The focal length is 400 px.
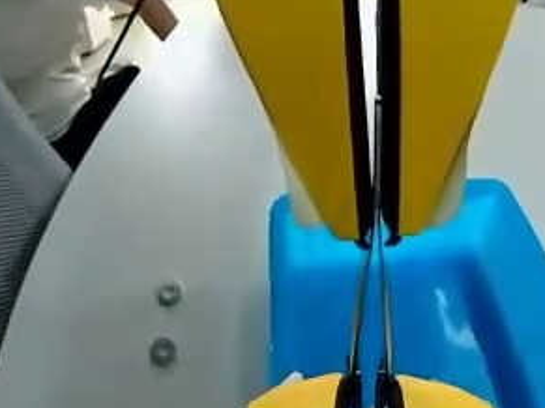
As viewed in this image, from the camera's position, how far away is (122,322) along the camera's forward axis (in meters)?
0.213

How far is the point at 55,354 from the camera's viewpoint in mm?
201

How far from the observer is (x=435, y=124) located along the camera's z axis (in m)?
0.054

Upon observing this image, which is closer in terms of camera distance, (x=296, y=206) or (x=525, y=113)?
(x=296, y=206)

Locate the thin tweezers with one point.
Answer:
[386,306]

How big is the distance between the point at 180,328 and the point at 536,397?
183 mm

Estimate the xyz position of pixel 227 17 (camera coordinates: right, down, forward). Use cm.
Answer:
(-0.8, -2.8, 5.7)

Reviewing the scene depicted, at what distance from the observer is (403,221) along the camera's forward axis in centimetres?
5.9

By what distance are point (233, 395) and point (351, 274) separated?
0.091m

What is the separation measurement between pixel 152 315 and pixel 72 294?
6.7 centimetres

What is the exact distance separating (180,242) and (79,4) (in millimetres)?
782

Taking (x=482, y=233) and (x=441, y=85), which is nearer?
(x=441, y=85)

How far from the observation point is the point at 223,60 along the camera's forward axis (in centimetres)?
46.8

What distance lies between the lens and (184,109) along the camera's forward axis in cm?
38.7

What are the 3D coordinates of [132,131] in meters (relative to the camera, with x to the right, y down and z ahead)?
(-0.140, -0.068, 0.368)

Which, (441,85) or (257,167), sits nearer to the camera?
(441,85)

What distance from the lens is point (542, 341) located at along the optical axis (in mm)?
136

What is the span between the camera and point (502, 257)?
17.5 cm
